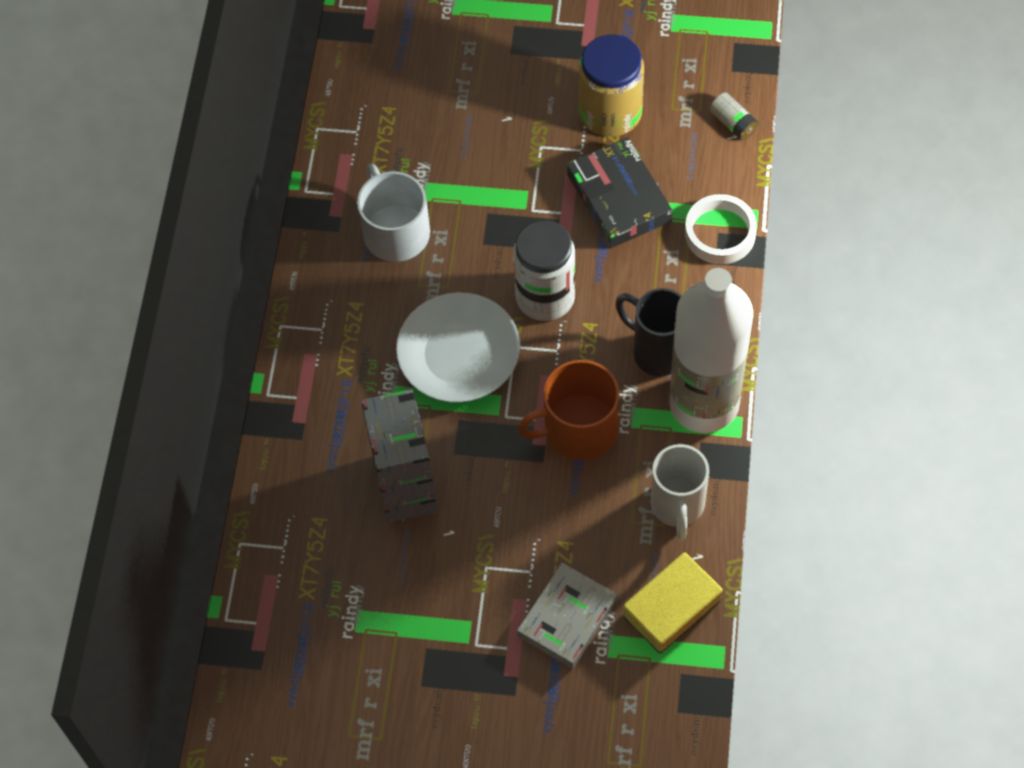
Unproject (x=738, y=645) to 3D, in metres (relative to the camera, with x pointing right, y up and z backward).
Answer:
(0.349, -0.402, -3.291)

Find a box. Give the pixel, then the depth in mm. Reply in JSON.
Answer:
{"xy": [619, 192], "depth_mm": 2799}

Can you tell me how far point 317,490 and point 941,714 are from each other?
1123 millimetres

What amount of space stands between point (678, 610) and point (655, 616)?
0.028 metres

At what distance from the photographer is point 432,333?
9.002ft

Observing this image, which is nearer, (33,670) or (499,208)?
(499,208)

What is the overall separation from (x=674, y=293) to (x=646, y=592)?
375mm

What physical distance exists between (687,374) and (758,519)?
0.879 metres

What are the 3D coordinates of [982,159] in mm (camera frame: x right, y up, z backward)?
(808, 386, -3673)

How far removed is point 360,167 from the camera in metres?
2.866

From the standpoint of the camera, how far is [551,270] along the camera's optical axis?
263.8 centimetres

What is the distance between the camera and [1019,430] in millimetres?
3441

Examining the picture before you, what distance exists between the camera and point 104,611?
2269 mm

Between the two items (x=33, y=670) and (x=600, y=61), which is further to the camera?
(x=33, y=670)

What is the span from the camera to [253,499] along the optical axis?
2651 mm

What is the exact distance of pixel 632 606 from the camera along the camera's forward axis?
8.315ft

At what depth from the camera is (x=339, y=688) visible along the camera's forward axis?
2537 millimetres
